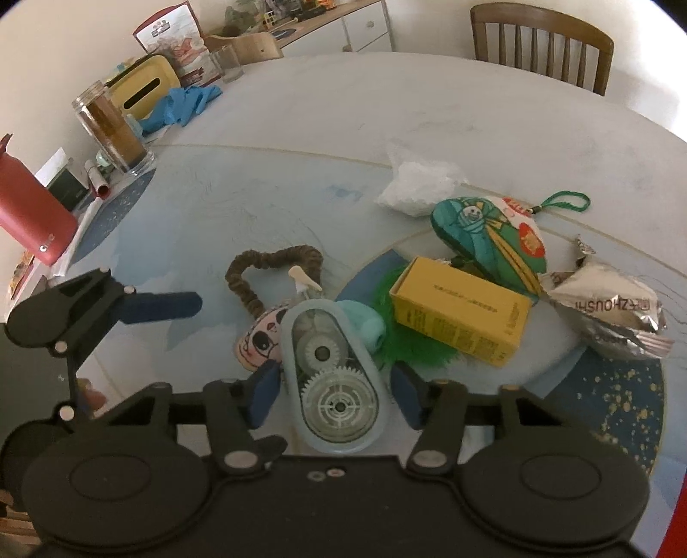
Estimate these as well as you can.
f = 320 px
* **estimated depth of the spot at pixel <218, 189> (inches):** 12.4
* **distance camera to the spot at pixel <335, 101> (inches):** 13.9
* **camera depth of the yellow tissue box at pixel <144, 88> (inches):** 18.6
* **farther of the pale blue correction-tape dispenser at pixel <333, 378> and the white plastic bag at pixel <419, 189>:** white plastic bag
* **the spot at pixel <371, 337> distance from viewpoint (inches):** 6.7
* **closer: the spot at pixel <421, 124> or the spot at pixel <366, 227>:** spot at pixel <366, 227>
